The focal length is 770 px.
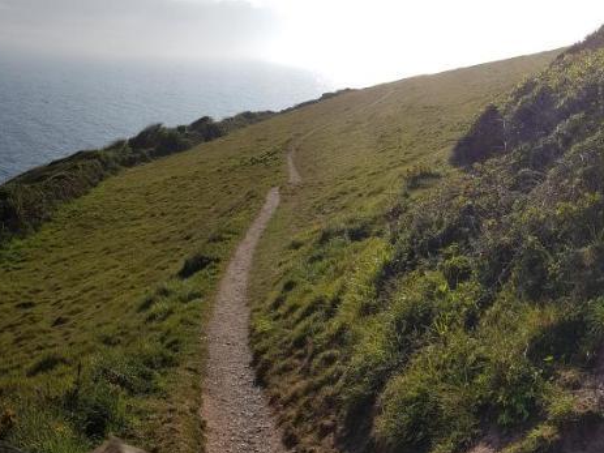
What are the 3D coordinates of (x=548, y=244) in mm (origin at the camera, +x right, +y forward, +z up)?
(4087, 12865, -285)

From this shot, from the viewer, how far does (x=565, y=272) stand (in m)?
11.8

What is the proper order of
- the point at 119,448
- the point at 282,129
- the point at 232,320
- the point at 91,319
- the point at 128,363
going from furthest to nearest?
1. the point at 282,129
2. the point at 91,319
3. the point at 232,320
4. the point at 128,363
5. the point at 119,448

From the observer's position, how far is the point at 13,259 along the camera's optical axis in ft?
133

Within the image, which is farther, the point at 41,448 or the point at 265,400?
the point at 265,400

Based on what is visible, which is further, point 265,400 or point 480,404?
point 265,400

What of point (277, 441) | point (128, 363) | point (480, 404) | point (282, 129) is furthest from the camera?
point (282, 129)

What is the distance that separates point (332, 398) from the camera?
1331 cm

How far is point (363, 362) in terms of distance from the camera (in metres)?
13.3

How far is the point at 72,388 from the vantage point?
1505cm

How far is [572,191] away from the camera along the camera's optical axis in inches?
531

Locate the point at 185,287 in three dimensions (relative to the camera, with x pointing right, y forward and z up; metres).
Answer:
(-3.56, 23.61, -1.84)

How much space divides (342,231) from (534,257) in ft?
34.4

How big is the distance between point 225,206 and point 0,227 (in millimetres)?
15255

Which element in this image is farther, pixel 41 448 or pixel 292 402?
pixel 292 402

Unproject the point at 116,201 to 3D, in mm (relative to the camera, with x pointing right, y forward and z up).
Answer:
(-11627, 48035, 1605)

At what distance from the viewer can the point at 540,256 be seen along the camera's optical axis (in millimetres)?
12655

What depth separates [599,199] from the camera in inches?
500

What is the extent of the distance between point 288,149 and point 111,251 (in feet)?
53.1

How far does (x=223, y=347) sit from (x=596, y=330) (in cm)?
953

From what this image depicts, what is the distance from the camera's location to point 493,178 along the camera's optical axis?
1735 centimetres

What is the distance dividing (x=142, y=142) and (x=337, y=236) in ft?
156

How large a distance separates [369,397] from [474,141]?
1484 centimetres
